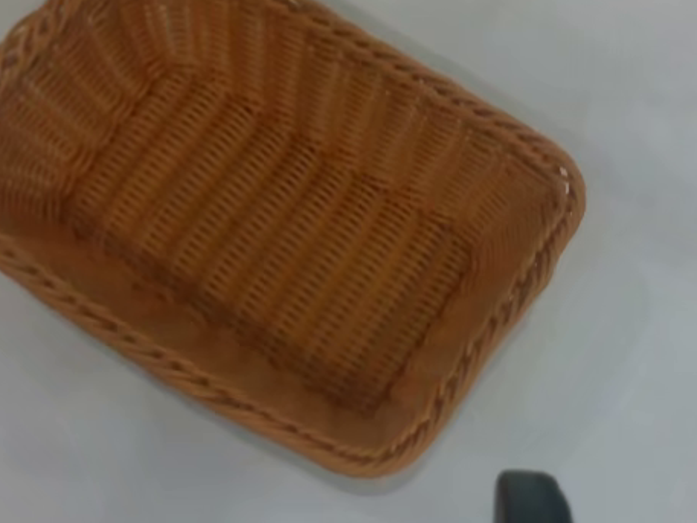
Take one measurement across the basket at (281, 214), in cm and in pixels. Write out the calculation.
Physical size ~ 30.3 cm
Edge pixels: (0, 45), (495, 344)
Size in pixels = sqrt((495 - 0)**2 + (344 - 45)**2) = 578 px
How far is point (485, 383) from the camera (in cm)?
53.8
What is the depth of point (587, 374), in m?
0.538
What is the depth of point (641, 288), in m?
0.553
